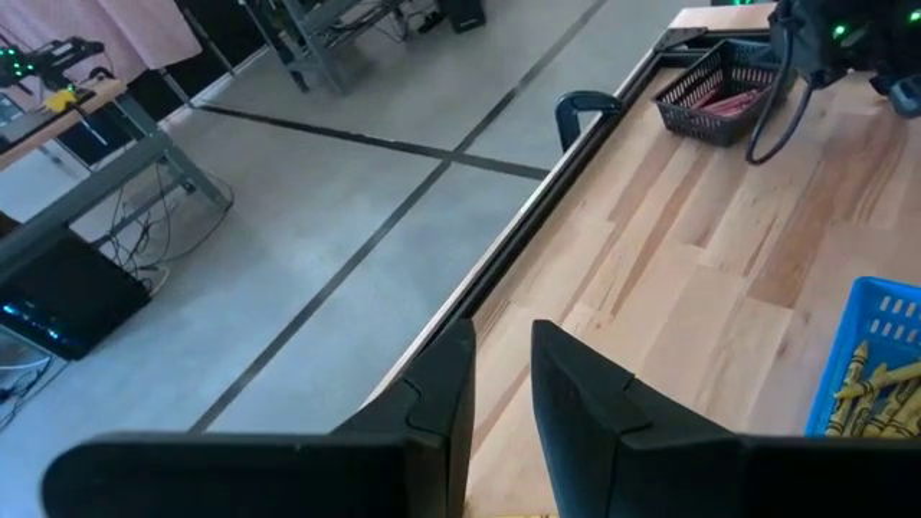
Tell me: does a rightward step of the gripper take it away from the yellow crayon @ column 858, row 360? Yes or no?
no
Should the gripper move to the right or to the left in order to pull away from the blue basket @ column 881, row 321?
left
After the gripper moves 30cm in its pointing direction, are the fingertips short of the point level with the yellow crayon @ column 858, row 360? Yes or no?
no
